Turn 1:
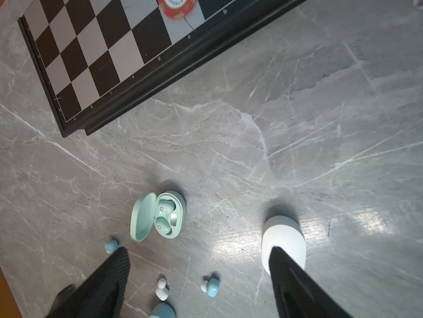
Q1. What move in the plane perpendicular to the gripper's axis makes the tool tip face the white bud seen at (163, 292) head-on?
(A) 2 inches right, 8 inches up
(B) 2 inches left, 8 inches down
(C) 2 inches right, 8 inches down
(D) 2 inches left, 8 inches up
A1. B

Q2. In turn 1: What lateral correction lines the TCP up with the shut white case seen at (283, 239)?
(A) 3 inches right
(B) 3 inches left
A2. A

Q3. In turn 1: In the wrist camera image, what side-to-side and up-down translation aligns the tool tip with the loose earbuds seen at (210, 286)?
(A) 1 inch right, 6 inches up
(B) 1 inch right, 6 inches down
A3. B

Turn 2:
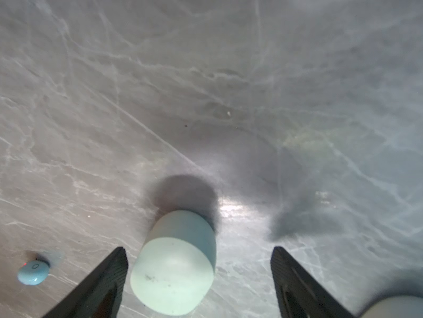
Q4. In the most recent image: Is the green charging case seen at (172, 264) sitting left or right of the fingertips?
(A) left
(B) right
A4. A

